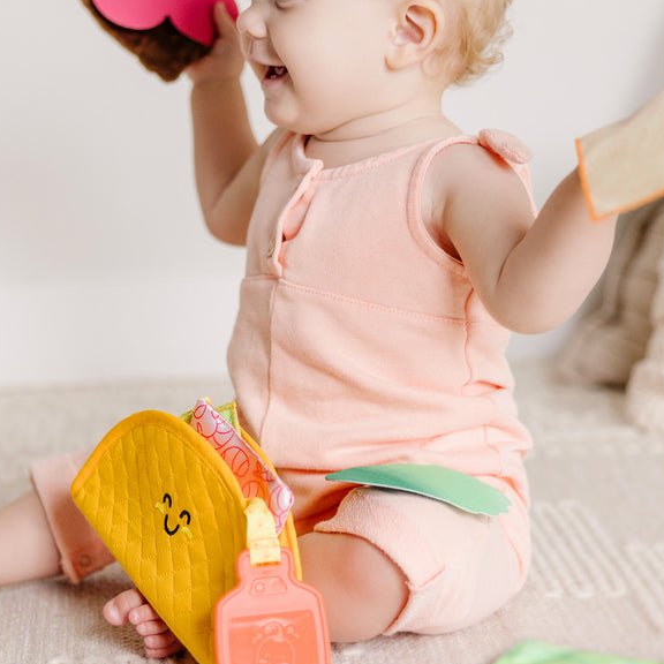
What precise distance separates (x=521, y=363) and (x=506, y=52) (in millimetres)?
397

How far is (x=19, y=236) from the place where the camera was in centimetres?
132

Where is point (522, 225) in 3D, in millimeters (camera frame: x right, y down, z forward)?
(119, -67, 677)

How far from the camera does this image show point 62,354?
4.47 ft

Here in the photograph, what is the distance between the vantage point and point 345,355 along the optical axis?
0.79 metres

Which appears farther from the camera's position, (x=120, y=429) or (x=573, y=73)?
(x=573, y=73)

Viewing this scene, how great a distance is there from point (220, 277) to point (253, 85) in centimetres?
25

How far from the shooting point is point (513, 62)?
4.30 feet

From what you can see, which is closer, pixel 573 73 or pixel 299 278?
pixel 299 278

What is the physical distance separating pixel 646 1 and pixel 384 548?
0.88m

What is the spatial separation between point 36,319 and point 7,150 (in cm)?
21

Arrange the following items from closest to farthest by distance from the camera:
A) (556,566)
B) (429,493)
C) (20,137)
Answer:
(429,493) → (556,566) → (20,137)

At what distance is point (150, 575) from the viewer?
73 centimetres

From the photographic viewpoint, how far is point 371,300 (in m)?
0.78

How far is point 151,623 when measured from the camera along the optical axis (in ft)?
2.39

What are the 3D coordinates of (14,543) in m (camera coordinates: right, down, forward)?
(-0.24, 0.16, 0.83)

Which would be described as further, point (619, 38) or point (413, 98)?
point (619, 38)

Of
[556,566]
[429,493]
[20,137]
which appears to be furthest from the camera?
[20,137]

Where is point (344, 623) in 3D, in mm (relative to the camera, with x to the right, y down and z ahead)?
(8, 191, 717)

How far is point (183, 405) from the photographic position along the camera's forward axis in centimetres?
128

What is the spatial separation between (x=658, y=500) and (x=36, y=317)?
768 millimetres

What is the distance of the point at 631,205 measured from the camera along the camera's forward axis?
0.57m

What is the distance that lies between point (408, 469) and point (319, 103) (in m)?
0.27
